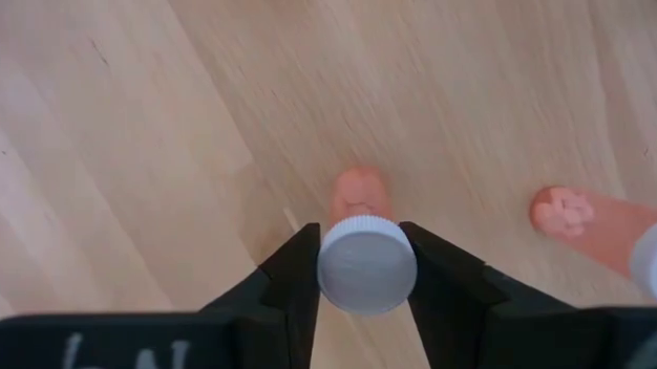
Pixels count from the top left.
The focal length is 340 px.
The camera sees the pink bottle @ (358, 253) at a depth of 8 cm.
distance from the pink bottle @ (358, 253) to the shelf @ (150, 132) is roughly 28 cm
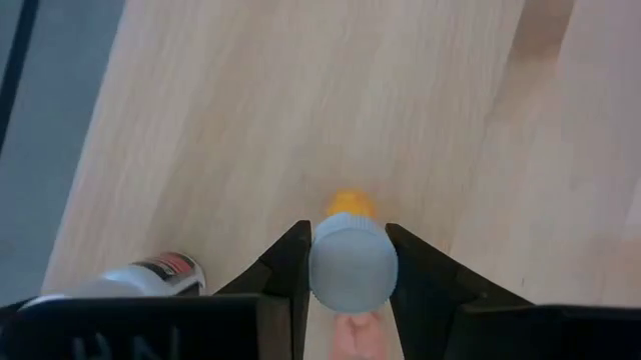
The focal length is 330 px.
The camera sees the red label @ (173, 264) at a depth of 14 cm.
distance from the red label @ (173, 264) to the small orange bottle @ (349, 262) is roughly 9 cm
